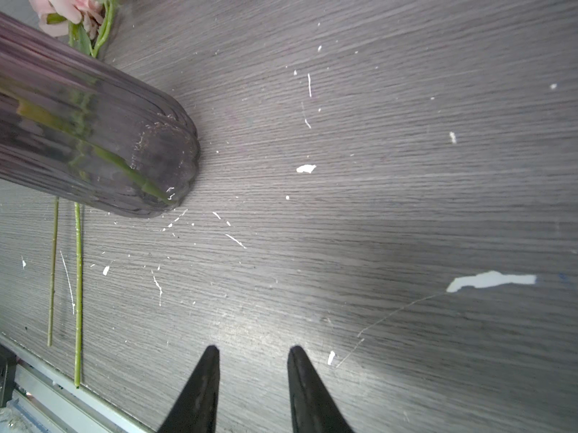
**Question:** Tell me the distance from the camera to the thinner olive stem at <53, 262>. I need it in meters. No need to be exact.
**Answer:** Approx. 0.27 meters.

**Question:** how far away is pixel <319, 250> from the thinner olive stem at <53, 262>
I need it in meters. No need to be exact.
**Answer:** Approx. 0.33 meters.

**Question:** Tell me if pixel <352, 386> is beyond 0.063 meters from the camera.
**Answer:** Yes.

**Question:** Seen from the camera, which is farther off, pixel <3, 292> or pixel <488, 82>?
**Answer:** Pixel <3, 292>.

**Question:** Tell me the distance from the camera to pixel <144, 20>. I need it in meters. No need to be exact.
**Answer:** Approx. 0.25 meters.

